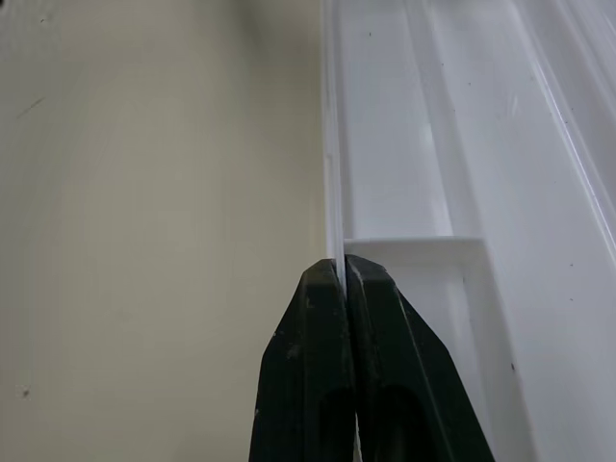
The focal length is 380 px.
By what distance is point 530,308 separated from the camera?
108mm

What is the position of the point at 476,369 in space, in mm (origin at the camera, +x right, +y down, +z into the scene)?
(47, 37, 102)

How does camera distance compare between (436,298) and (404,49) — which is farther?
(404,49)

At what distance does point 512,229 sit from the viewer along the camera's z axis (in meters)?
0.12

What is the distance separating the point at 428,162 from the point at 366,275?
7.1 cm

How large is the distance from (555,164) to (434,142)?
4.1 cm

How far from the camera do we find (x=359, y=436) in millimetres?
64

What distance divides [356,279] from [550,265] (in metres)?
0.07

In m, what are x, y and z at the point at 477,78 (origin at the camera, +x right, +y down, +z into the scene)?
(0.068, -0.061, 0.148)

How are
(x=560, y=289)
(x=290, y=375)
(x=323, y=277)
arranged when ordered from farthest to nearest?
(x=560, y=289) → (x=323, y=277) → (x=290, y=375)

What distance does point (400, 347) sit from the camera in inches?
2.45

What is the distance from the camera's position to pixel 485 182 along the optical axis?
12.8 cm

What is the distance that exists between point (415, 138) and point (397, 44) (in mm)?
46

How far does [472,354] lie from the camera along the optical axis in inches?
4.09

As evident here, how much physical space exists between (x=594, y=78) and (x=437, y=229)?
8.2cm

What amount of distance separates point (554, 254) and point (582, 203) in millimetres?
23

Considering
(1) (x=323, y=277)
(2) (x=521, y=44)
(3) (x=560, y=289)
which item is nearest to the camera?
(1) (x=323, y=277)

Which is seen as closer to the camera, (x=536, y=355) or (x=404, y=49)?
(x=536, y=355)

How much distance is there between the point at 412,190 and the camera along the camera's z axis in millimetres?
129

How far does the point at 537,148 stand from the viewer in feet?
0.43

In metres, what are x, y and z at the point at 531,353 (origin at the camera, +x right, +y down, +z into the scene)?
(0.062, 0.033, 0.102)

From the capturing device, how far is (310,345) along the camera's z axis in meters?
0.06
